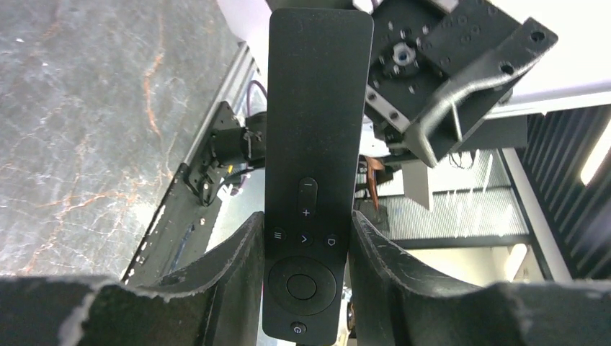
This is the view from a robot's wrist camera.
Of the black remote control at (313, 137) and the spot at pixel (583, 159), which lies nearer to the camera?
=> The black remote control at (313, 137)
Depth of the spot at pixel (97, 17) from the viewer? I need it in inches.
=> Approximately 13.7in
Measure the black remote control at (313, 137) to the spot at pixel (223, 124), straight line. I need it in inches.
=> Approximately 18.9in
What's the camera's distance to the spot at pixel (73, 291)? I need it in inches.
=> Approximately 1.3in
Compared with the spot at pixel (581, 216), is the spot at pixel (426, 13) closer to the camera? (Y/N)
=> Y
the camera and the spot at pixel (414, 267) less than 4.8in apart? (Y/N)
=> Y
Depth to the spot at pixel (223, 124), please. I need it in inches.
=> Approximately 22.3in
